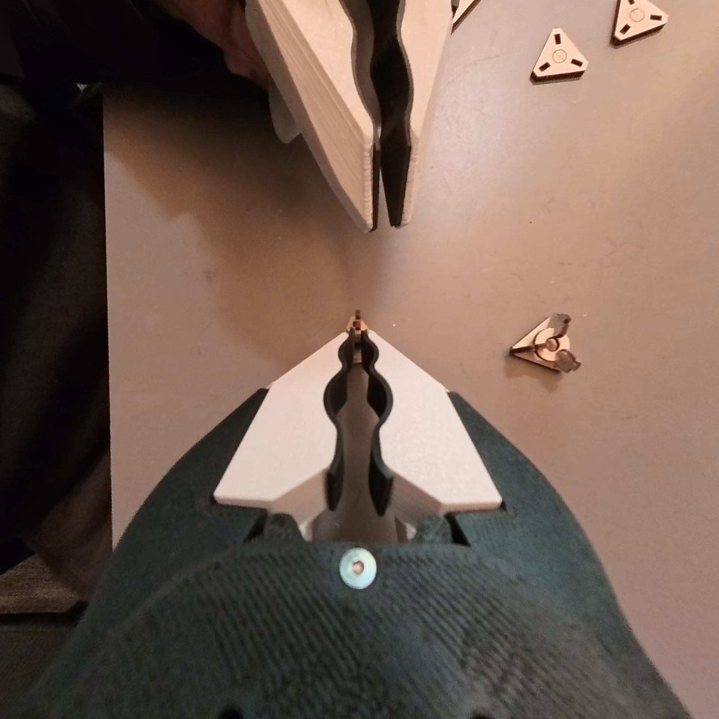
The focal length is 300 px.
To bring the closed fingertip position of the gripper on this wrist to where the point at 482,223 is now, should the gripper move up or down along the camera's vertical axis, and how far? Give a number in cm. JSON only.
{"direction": "up", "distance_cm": 6.3}

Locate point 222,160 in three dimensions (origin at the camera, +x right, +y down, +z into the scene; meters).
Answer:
(-0.082, -0.119, 0.180)

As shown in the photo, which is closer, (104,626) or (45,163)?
(104,626)

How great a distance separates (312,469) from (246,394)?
118 mm

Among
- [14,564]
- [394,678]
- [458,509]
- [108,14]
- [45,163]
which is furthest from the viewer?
[14,564]

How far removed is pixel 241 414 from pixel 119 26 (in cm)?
19.9

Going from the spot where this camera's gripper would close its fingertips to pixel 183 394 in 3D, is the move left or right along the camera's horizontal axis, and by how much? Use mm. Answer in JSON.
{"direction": "left", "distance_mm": 102}

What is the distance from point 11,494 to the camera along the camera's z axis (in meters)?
0.198

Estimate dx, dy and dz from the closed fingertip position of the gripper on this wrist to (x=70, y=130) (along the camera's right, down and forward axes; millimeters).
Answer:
(-179, -127, 34)

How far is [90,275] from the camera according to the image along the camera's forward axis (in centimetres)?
18.4

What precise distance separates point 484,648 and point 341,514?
5.44 inches

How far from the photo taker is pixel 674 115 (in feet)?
0.552

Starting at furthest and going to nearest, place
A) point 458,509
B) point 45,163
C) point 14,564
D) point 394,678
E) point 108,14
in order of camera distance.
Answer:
point 14,564, point 45,163, point 108,14, point 458,509, point 394,678

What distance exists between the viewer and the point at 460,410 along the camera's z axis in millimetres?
88

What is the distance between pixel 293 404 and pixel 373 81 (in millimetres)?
109

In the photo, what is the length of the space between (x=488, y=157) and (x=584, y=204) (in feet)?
0.197

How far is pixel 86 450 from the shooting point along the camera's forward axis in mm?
219

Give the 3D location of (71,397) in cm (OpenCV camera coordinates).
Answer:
(-18.1, 2.4, 19.0)

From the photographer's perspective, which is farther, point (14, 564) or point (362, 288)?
point (14, 564)

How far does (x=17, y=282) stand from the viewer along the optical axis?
0.166 meters

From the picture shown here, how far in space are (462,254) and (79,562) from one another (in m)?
0.378

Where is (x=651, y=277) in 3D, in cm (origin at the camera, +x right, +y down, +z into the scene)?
(16.1, -4.5, 16.6)

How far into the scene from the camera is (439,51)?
0.094 metres

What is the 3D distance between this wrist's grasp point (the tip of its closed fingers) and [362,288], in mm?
34

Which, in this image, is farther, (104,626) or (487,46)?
(487,46)

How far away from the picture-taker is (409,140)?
0.302ft

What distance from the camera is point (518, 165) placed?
0.172 meters
